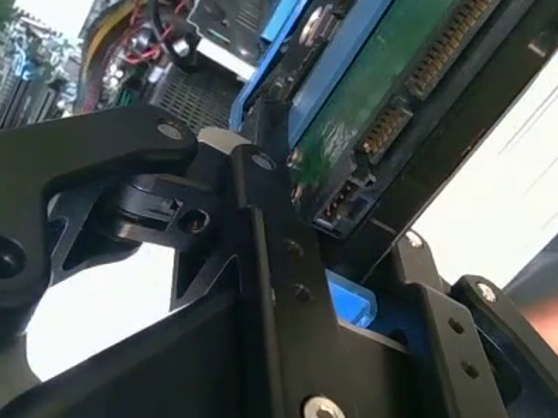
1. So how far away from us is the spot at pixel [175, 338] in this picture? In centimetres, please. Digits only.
7.7
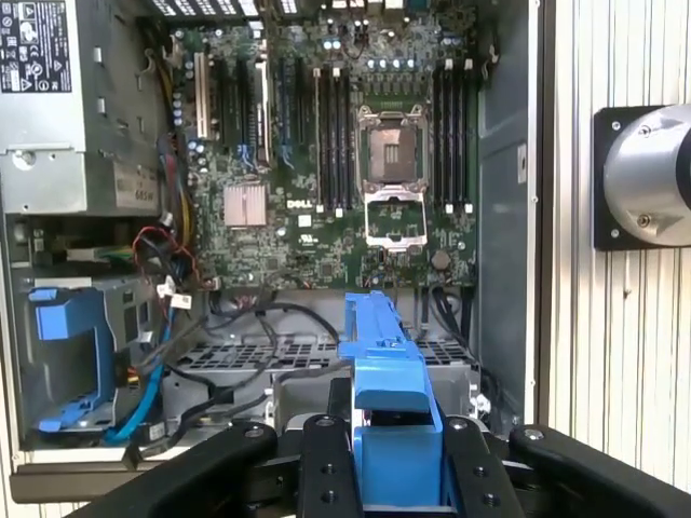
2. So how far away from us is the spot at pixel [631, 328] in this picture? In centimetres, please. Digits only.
50.8
